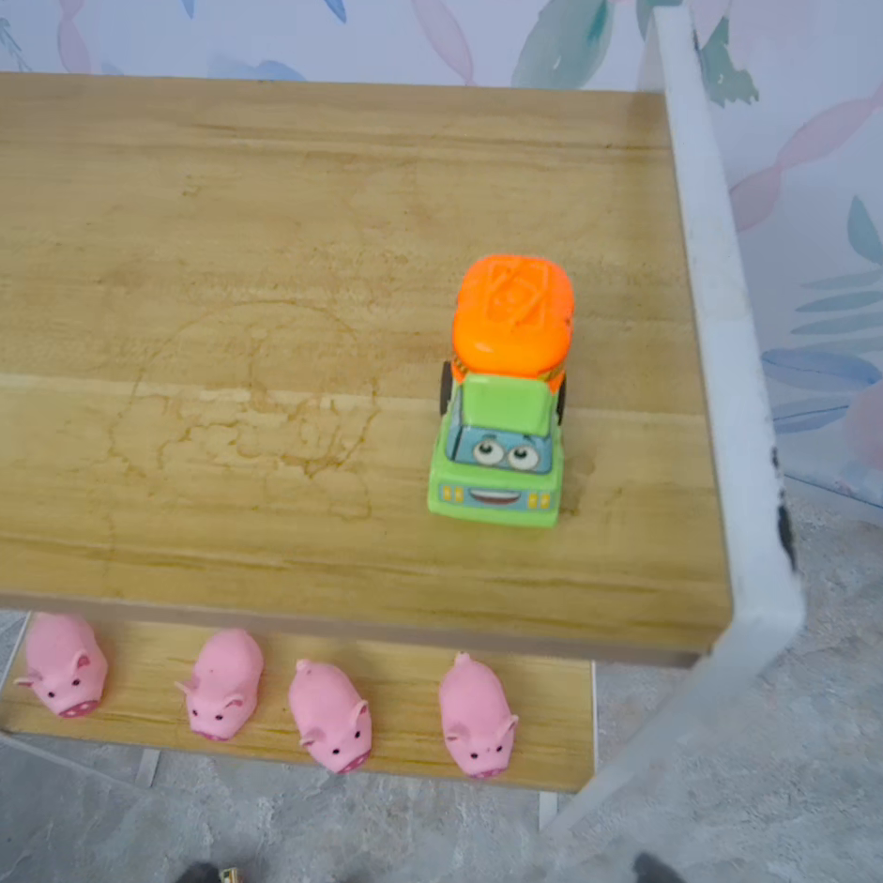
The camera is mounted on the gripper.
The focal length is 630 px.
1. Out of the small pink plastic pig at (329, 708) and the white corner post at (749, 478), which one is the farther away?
small pink plastic pig
